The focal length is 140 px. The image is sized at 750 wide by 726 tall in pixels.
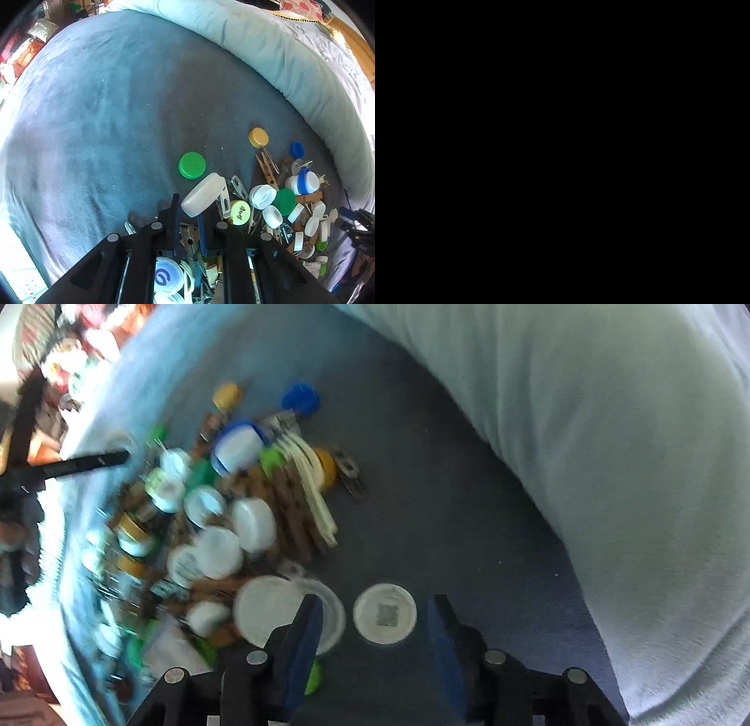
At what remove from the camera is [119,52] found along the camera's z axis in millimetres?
199

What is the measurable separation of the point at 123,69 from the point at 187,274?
28.7 centimetres

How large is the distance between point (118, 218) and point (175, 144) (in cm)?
9.9

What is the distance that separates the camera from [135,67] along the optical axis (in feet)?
0.613

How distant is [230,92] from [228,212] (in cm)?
16.4

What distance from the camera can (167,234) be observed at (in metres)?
0.074

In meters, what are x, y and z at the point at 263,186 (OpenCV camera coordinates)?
(0.077, 0.027, 0.130)

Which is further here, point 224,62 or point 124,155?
point 224,62

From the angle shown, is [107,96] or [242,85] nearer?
[107,96]

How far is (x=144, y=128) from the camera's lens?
0.513 ft

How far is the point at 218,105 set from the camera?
17.8 centimetres

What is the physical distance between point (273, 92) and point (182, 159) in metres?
0.211

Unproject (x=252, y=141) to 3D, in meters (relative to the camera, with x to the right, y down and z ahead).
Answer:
(0.079, -0.023, 0.161)

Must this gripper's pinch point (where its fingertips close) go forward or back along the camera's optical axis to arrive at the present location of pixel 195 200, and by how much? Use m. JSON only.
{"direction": "back", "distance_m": 0.033}

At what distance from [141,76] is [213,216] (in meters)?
0.205

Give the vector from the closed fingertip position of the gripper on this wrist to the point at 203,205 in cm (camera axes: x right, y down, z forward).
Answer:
(1.1, -0.3, -3.4)

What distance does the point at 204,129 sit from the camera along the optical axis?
16.4 centimetres

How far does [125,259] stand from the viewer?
61 mm

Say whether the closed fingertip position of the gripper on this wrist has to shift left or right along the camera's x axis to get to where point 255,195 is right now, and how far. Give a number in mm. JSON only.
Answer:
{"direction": "right", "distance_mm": 67}

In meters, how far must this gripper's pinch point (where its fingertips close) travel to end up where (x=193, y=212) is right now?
0.034

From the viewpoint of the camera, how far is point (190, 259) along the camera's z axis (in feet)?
0.340

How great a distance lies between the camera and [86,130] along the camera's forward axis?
0.148 m

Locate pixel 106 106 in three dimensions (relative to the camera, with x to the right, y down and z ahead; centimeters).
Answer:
(-10.9, -7.1, 16.0)

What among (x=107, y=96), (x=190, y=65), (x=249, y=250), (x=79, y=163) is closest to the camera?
(x=249, y=250)

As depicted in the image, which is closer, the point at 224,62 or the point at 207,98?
the point at 207,98

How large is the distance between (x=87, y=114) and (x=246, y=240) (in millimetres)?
223

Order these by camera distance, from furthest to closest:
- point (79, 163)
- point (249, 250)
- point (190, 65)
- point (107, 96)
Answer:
point (190, 65) → point (107, 96) → point (79, 163) → point (249, 250)
